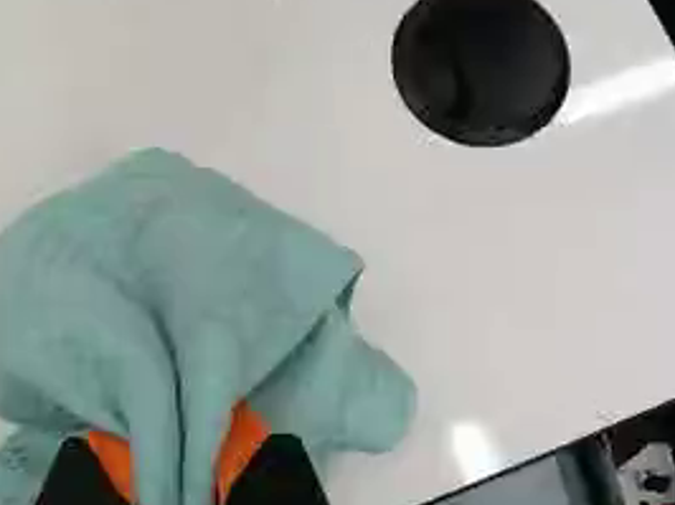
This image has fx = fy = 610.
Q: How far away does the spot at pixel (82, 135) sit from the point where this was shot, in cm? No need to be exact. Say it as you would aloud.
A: Twenty-nine centimetres.
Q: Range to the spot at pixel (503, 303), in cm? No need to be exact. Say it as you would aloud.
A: Thirty-two centimetres.
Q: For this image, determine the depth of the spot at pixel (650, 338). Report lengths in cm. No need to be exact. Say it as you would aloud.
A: Thirty-four centimetres.
